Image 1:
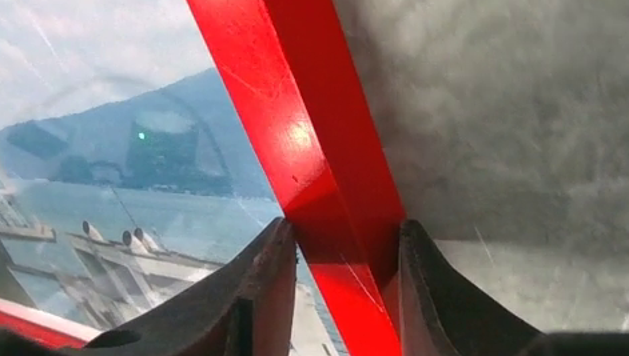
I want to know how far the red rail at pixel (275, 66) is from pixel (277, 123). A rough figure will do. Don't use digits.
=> Fifteen millimetres
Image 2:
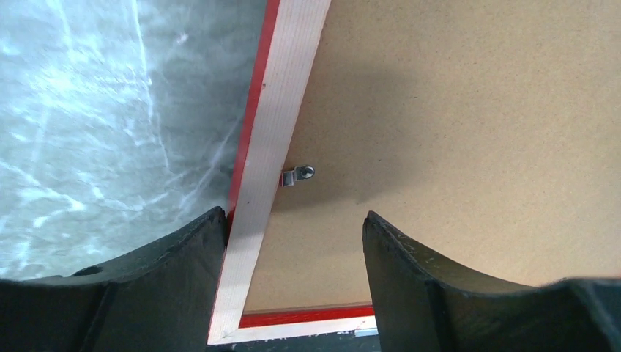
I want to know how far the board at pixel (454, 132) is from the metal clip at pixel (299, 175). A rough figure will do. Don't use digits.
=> Eighty-five millimetres
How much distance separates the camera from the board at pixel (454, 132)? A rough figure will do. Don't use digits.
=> One hundred sixty-six millimetres
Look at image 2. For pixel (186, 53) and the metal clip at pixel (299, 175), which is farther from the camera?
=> The metal clip at pixel (299, 175)
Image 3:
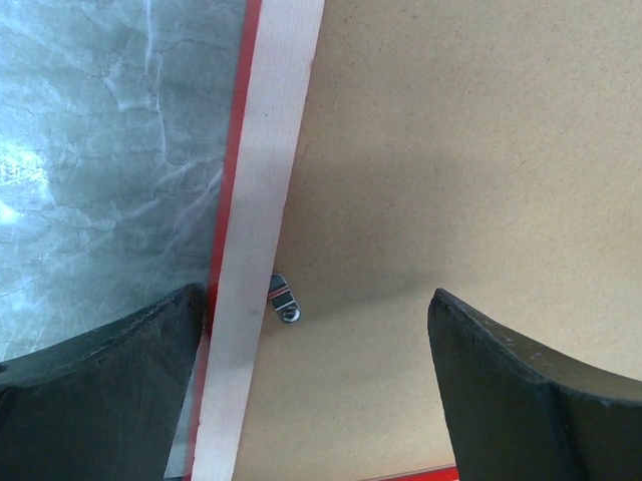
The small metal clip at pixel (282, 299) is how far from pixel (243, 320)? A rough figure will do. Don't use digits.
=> Sixteen millimetres
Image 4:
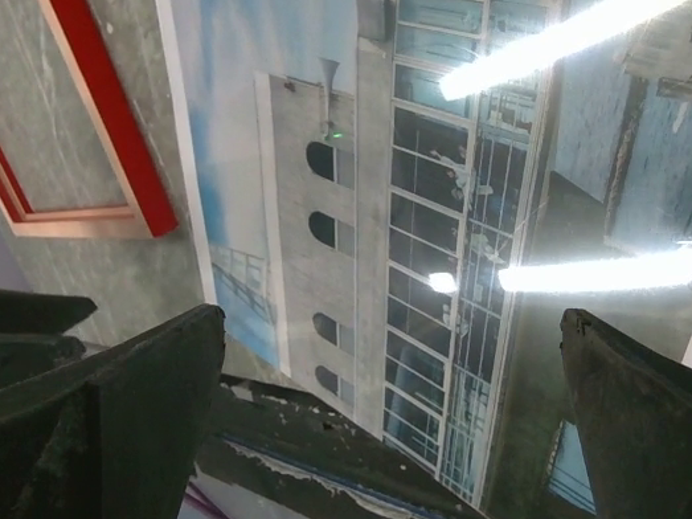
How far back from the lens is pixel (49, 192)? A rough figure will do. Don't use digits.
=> Five hundred seventy-five millimetres
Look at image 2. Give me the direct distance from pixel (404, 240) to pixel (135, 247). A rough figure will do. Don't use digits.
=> One hundred forty-one millimetres
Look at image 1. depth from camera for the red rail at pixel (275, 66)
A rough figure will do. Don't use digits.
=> One hundred nineteen millimetres
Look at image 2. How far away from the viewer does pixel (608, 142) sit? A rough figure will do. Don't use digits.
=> One hundred ninety-seven millimetres
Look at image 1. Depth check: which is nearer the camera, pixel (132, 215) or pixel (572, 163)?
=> Pixel (572, 163)
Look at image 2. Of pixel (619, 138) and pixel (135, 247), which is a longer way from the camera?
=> Pixel (619, 138)
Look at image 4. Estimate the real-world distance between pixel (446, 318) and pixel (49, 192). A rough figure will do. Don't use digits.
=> Four hundred seventy millimetres
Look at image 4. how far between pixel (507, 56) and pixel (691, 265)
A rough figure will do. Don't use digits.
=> Eighty-six millimetres
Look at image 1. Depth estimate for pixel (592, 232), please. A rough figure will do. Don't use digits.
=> One hundred twenty-two millimetres
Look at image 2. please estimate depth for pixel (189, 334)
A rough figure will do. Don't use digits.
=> Ninety-nine millimetres
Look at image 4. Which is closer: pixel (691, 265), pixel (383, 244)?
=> Pixel (691, 265)
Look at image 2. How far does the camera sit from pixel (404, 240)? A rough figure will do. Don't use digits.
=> One hundred four millimetres
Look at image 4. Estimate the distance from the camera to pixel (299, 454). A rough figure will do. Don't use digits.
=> Four hundred forty-four millimetres
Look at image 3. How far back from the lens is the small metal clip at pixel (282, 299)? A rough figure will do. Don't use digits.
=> One hundred fifty-eight millimetres
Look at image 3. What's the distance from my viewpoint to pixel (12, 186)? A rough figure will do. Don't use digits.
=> One hundred twenty millimetres
